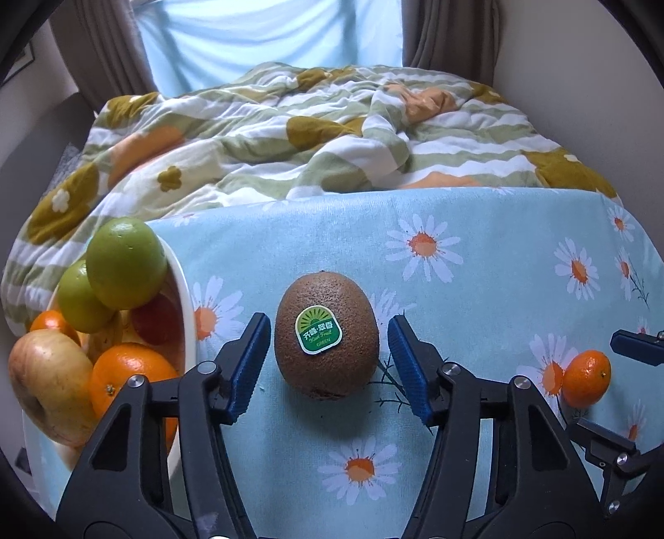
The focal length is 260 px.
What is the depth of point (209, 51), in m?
0.886
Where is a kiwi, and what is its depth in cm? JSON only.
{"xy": [327, 334], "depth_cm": 10.1}
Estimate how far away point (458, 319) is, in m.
0.133
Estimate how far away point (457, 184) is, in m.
0.393
